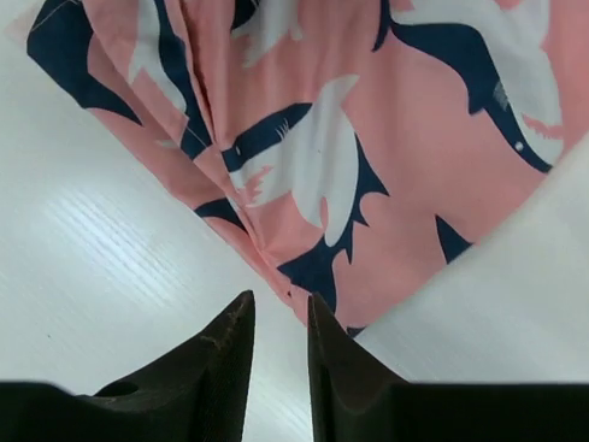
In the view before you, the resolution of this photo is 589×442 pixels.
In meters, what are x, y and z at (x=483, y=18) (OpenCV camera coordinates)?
(0.092, -0.098, 0.232)

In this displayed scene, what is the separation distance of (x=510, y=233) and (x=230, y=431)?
198 mm

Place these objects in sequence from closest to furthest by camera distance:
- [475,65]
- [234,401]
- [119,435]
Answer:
[119,435] → [234,401] → [475,65]

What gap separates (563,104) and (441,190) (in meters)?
0.077

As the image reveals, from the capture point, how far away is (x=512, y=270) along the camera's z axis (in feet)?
0.842

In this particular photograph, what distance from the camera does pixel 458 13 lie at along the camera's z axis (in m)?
0.230

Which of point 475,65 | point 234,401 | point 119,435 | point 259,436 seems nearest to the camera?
point 119,435

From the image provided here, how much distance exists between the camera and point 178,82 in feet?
0.755

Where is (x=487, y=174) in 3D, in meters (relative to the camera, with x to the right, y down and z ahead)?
(0.095, -0.023, 0.233)

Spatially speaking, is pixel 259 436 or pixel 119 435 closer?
pixel 119 435

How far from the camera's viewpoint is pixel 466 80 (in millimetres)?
233

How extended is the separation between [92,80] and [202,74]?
0.065m

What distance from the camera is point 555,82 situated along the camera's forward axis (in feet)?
0.781

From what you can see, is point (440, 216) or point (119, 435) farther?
point (440, 216)

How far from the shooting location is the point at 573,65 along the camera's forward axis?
237 millimetres

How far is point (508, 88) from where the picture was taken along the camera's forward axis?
0.766 ft

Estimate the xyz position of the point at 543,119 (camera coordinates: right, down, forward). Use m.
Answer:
(0.125, -0.051, 0.237)

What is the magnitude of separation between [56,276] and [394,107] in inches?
8.59

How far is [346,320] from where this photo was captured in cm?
24.6

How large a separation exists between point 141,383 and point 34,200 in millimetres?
240

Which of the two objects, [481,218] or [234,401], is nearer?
[234,401]

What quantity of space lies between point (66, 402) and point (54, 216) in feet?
0.877

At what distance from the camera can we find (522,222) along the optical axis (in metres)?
0.253
